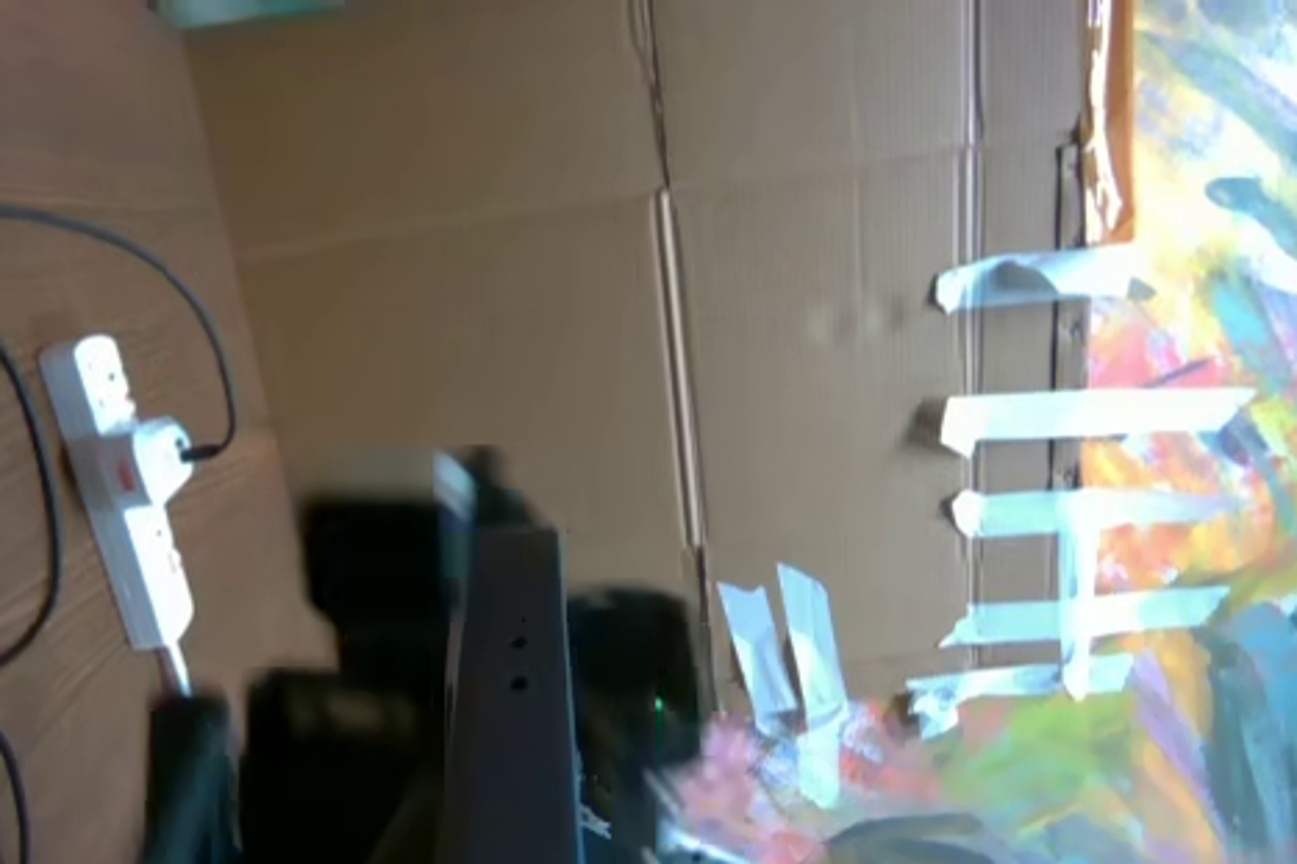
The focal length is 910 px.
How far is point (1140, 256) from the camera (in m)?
0.895
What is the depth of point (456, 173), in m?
0.888
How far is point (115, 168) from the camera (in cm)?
67.9
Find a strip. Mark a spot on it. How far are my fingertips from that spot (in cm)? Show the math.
Where the fingertips would meet: at (515, 821), depth ≈ 9.5 cm
Strip: at (1073, 412), depth ≈ 94.8 cm
Forward = object depth - fingertip depth = 94.8 - 9.5 = 85.3 cm
Right of the fingertips ≈ 58.2 cm
Down from the fingertips ≈ -12.8 cm
Distance = √(forward² + right² + down²) = √(85.3² + 58.2² + (-12.8)²) = 104.1 cm
